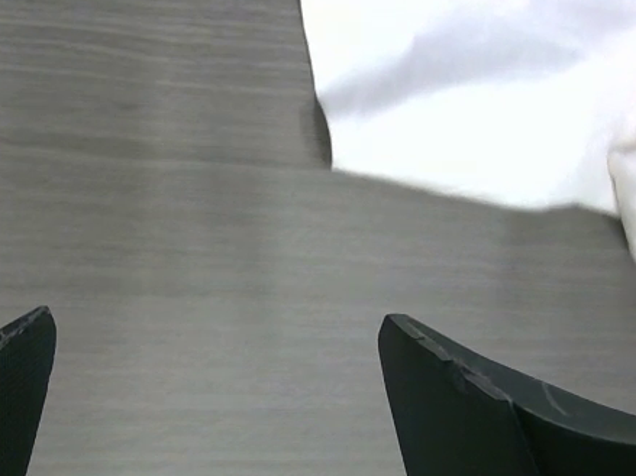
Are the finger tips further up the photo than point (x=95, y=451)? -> yes
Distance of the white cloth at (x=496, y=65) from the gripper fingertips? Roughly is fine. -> 217 millimeters
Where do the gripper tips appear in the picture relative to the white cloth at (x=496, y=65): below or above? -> below
